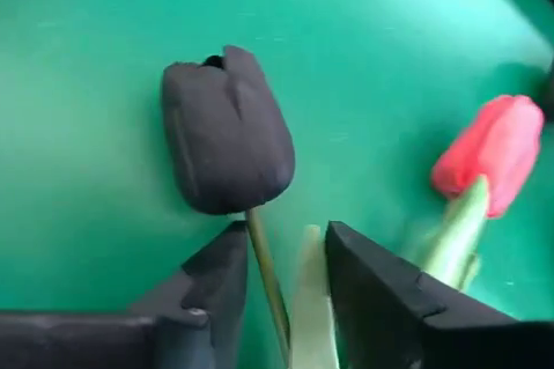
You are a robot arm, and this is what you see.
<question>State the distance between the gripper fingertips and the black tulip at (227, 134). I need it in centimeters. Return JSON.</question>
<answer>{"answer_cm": 3.5}</answer>
